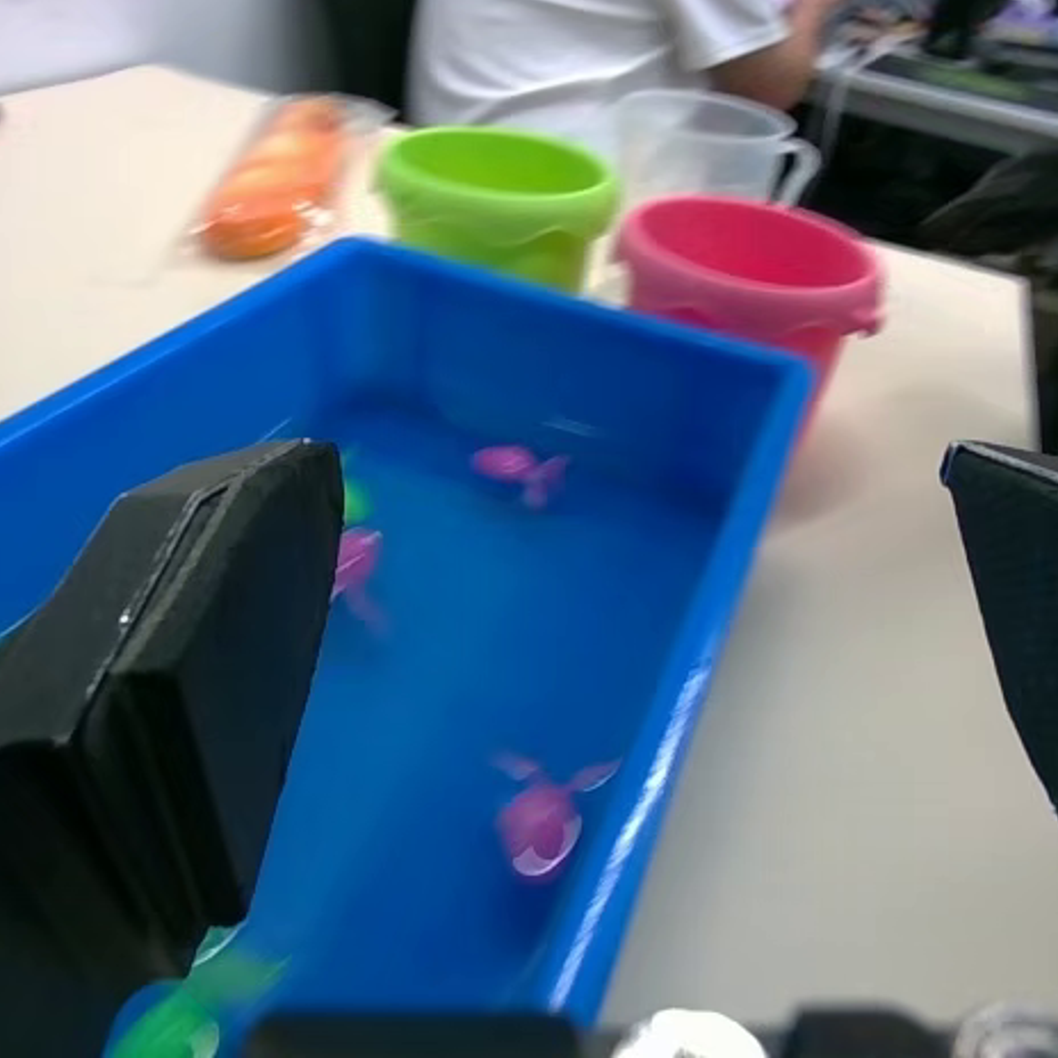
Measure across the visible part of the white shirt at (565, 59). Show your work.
Real span ≈ 33.9 cm
Edges: (411, 59), (728, 59)
Span in the image = 728 - 411 = 317 px
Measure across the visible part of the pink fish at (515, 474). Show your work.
Real span ≈ 3.6 cm
Edges: (473, 465), (559, 485)
Span in the image = √((559 - 473)² + (485 - 465)²) = 88 px
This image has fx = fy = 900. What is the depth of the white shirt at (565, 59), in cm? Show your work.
Depth = focal length · real span / span in the image = 900 · 33.9 / 317 = 96.2 cm
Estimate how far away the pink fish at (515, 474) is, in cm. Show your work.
Depth = focal length · real span / span in the image = 900 · 3.6 / 88 = 36.8 cm
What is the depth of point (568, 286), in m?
0.412
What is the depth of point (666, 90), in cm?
95.8
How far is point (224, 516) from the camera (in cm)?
7.0
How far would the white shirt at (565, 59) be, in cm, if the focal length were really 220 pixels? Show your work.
Depth = focal length · real span / span in the image = 220 · 33.9 / 317 = 23.5 cm
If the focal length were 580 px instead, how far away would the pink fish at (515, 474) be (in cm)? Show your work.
Depth = focal length · real span / span in the image = 580 · 3.6 / 88 = 23.7 cm
